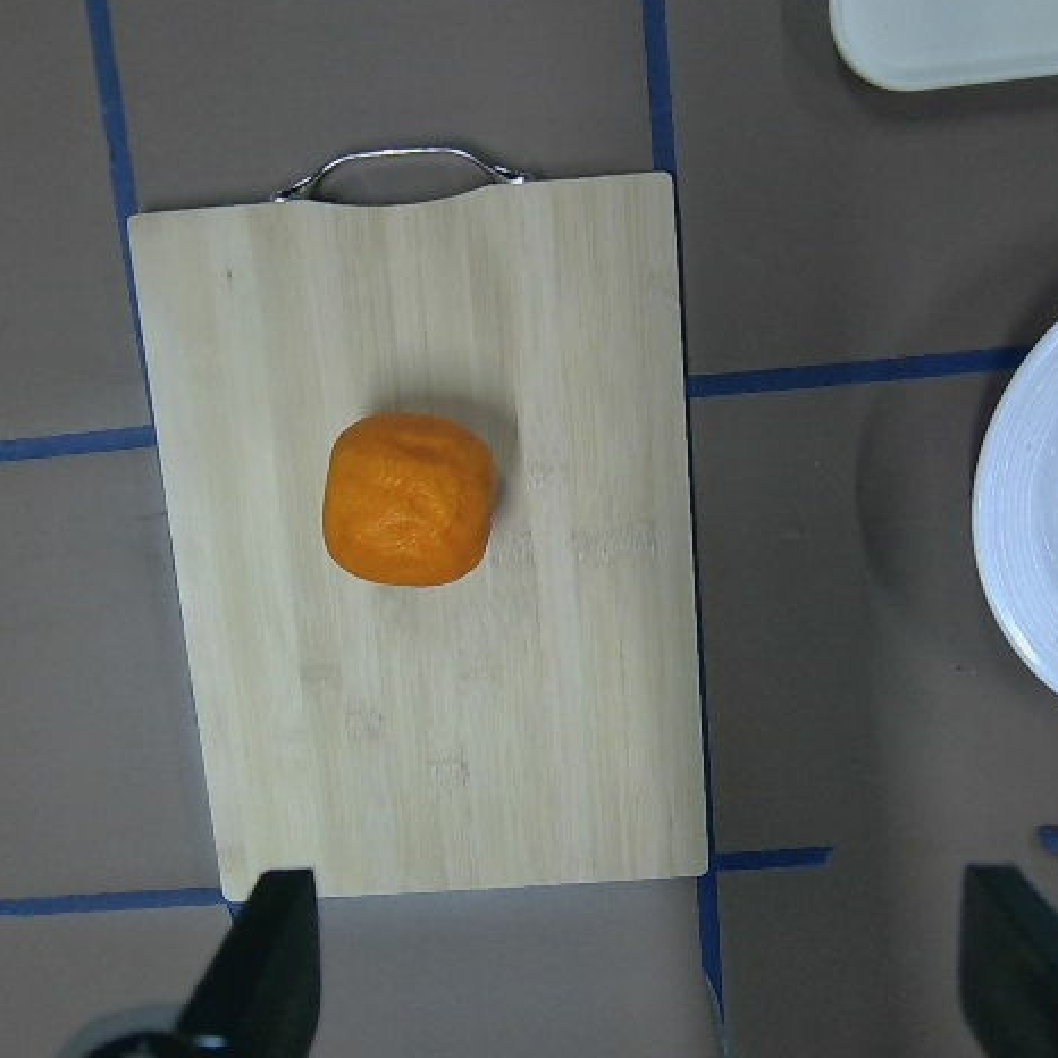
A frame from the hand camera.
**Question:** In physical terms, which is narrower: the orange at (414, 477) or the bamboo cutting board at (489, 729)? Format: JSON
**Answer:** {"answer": "orange"}

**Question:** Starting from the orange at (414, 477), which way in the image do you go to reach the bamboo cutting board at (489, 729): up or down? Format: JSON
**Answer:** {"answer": "down"}

